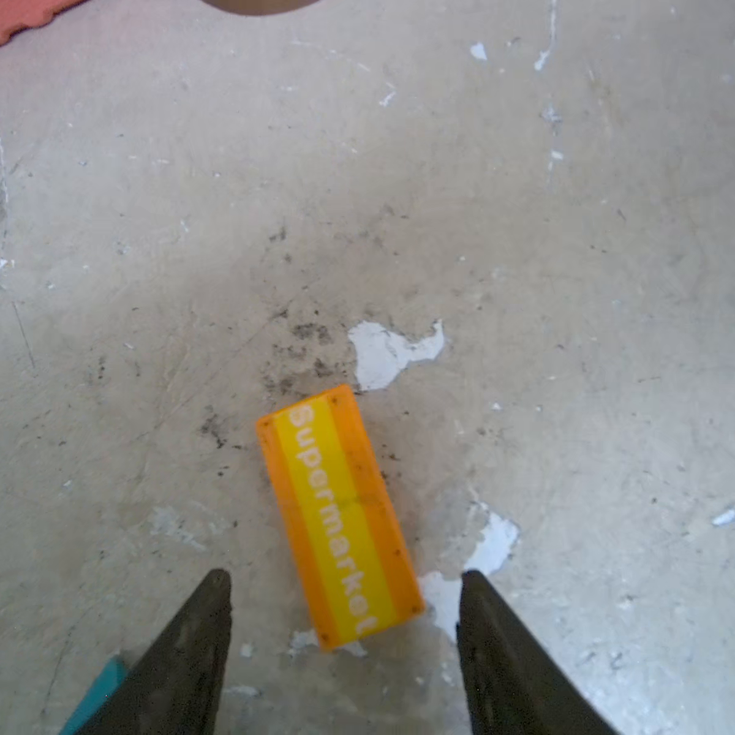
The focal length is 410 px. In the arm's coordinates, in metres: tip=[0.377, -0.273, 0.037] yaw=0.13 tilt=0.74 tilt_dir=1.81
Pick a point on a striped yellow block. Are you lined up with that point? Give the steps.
Striped yellow block: pixel (353, 560)
Spot straight below the gripper: (344, 590)
Gap right in the image ≈ 0.003 m
Gap up in the image ≈ 0.007 m
Image right, in the arm's axes = (cos(yaw), sin(yaw)) = (cos(0.13), sin(0.13)) = (0.992, 0.130)
Image up, in the arm's axes = (-sin(yaw), cos(yaw)) = (-0.130, 0.992)
Move = gap right * image right + gap up * image up = 0.003 * (0.992, 0.130) + 0.007 * (-0.130, 0.992) = (0.002, 0.007) m
Goal = tip + move = (0.377, -0.273) + (0.002, 0.007) = (0.379, -0.266) m
Length of the move = sqrt(0.002^2 + 0.007^2) = 0.007 m
Lined up (within 0.02 m)? 0.007 < 0.02, so yes
